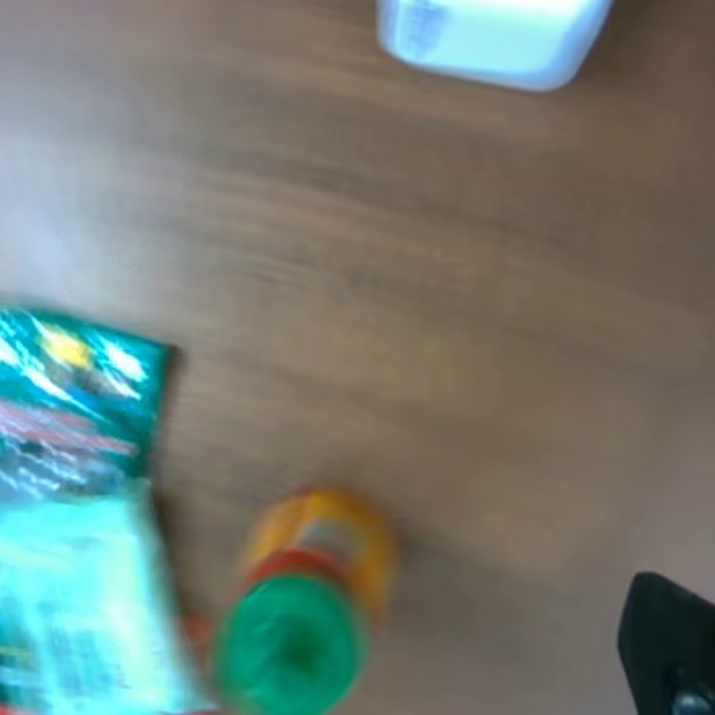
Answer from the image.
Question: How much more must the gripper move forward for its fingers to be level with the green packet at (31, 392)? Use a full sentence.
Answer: In the pointing direction, the distance still to close between the jaws and the green packet is 233 millimetres.

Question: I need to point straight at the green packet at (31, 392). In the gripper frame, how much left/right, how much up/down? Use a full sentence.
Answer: In the gripper's frame, pointing the fingers straight at the green packet at (31, 392) calls for a shift of 146 millimetres to the left and 87 millimetres down.

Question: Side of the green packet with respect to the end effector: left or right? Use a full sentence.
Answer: With respect to the fingers, the green packet is located on the left.

